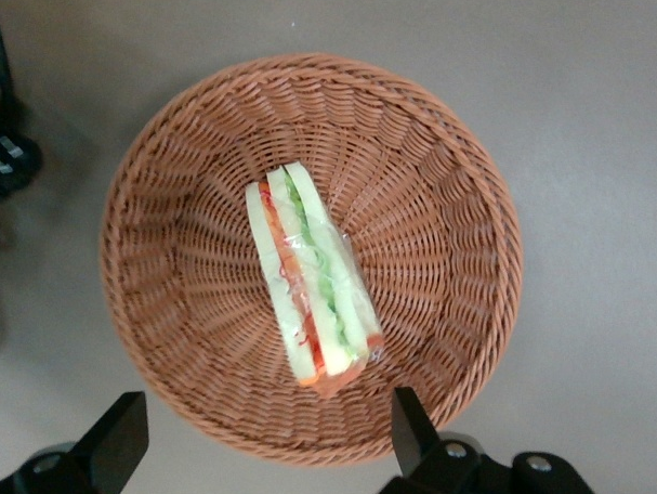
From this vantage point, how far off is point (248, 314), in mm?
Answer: around 340 millimeters
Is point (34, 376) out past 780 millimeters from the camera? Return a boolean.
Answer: false
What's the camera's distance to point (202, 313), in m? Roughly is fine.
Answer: around 0.35 meters
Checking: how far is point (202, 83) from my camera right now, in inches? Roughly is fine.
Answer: around 10 inches
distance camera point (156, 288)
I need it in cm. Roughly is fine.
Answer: around 33 centimeters
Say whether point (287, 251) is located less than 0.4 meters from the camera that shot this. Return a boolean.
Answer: true
